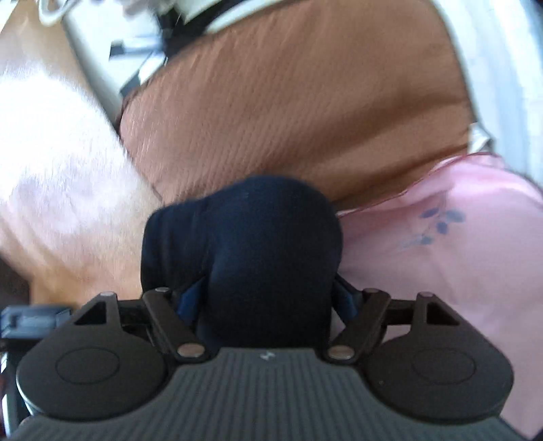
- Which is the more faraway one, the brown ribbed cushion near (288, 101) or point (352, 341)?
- The brown ribbed cushion near (288, 101) is more distant.
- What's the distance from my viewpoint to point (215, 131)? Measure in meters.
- It's 0.213 m away.
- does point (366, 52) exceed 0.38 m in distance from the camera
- No
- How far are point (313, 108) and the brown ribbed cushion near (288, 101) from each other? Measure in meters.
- roughly 0.022 m
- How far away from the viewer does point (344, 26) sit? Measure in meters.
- Looks like 0.165 m.
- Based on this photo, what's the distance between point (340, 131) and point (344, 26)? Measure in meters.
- It's about 0.099 m.
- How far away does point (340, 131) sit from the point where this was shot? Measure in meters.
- Point (340, 131) sits about 0.210 m away.
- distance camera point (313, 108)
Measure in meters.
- Depth: 0.200 m.
